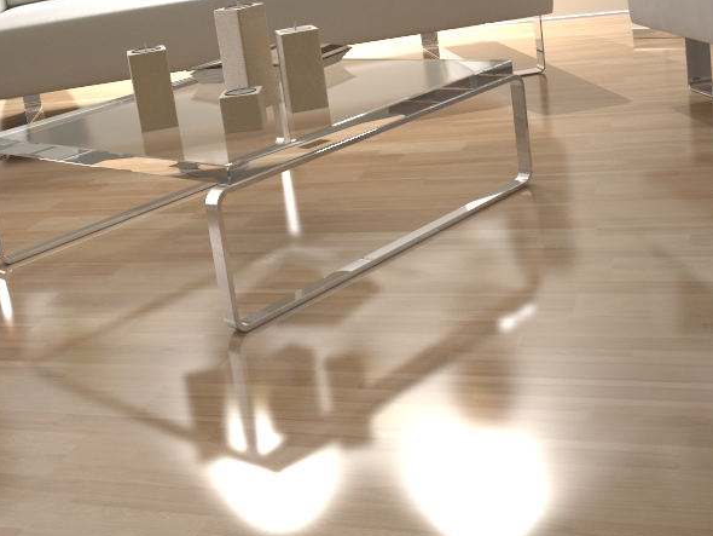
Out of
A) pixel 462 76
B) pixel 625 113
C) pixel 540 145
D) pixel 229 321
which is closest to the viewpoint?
pixel 229 321

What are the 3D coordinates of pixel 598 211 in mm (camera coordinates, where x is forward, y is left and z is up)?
(1889, -420, 102)

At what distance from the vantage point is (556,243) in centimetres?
176

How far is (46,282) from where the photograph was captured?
1.88 meters

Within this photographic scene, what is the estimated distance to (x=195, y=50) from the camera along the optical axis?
277cm

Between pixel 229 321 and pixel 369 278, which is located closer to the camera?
pixel 229 321

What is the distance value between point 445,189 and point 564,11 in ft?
7.04

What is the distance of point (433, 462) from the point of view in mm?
1187

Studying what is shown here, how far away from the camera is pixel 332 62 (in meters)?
2.18

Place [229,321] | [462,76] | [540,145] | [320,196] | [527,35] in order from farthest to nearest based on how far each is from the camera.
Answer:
1. [527,35]
2. [540,145]
3. [320,196]
4. [462,76]
5. [229,321]

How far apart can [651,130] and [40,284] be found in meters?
1.34

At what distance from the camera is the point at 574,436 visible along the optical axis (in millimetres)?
1207

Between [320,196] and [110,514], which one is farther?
[320,196]

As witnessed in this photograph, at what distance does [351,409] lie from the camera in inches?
51.9

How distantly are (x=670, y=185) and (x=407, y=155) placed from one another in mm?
631

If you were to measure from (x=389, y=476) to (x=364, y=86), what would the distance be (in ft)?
3.06

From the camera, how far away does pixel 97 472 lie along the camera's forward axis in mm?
1244

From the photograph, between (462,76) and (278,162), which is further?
(462,76)

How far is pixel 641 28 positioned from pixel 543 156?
135cm

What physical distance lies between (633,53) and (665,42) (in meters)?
0.16

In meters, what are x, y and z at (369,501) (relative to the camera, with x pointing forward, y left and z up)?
(1.13, -0.01, -0.24)

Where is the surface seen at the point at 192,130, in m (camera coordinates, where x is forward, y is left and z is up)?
(1.76, 0.28, 0.23)

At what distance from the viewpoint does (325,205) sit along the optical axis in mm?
2122
